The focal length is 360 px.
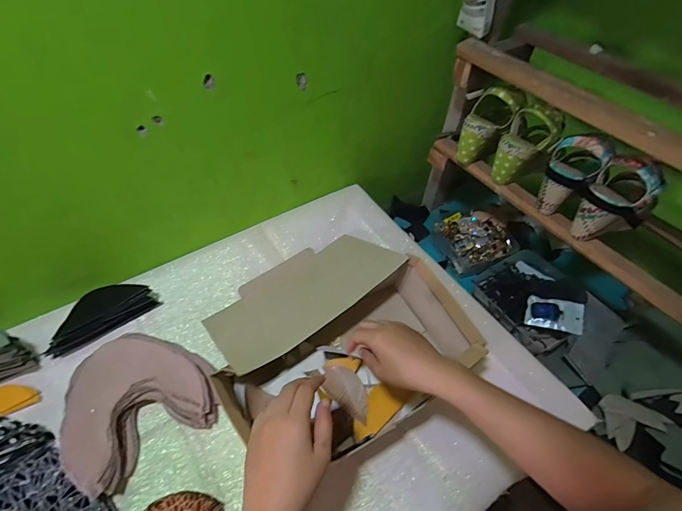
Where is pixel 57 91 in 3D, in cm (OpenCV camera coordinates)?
(-33.5, -19.4, 42.9)

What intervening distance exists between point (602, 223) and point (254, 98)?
1.882 feet

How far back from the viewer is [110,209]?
55.0cm

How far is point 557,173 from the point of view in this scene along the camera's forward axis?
58.6 centimetres

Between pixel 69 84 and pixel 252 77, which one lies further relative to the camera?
pixel 252 77

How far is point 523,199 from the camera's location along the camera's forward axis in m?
0.667

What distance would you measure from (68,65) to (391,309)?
57.5 centimetres

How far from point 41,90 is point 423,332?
0.618 metres

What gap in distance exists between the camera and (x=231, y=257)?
70.2 centimetres

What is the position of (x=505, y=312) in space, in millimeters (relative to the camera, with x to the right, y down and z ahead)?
(328, 115, 723)

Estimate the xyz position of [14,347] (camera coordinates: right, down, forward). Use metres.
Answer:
(-0.455, 0.128, 0.505)

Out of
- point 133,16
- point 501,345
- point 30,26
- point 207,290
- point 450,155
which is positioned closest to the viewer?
point 30,26

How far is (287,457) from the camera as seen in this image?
31.2cm

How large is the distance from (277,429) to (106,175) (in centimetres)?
43.3

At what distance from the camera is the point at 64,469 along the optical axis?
17.52 inches

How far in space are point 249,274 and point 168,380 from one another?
0.235 m

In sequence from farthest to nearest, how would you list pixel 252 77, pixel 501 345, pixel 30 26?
1. pixel 501 345
2. pixel 252 77
3. pixel 30 26

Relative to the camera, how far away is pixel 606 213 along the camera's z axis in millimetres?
552

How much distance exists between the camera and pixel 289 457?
0.311 metres

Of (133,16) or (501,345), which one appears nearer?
(133,16)

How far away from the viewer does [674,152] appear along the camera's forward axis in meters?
0.468

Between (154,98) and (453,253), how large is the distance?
2.144 ft
